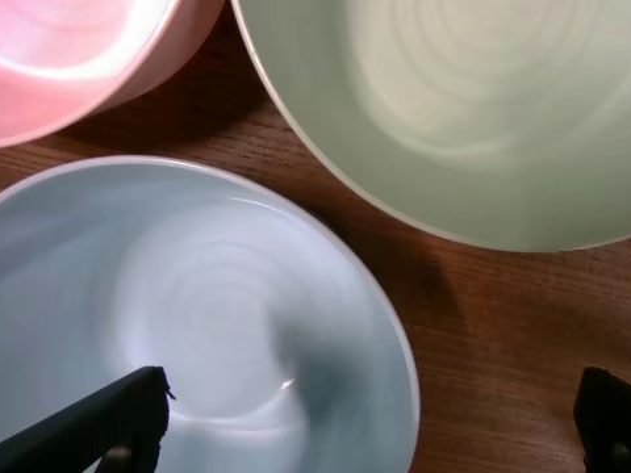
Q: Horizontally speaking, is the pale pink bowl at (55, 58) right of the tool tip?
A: Nope.
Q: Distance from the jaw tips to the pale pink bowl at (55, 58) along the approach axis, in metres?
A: That'd be 0.066 m.
